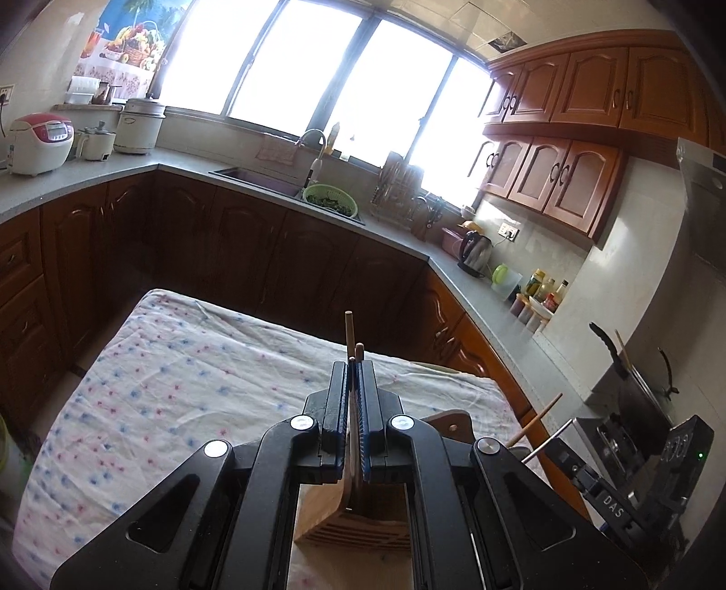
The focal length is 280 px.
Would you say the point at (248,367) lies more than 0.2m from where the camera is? yes
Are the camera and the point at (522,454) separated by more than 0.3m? no
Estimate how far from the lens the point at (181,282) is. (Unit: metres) 1.30m
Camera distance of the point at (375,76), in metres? 1.49m
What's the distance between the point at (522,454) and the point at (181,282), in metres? 1.54m
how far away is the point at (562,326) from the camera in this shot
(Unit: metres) 0.82m
